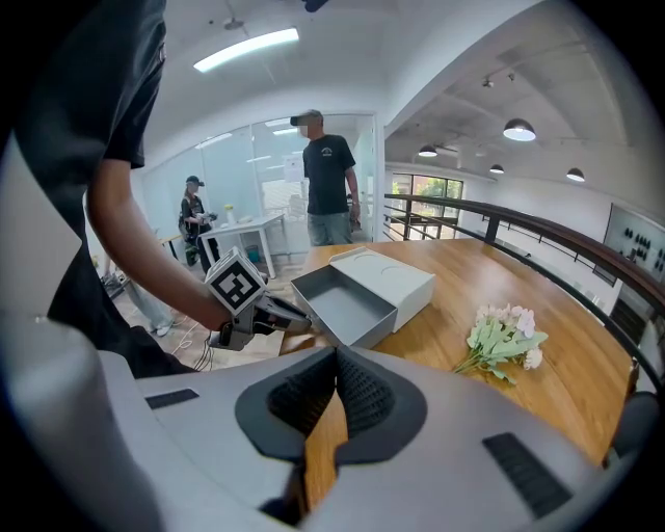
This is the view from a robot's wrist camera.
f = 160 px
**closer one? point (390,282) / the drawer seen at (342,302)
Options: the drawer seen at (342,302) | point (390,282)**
point (390,282)

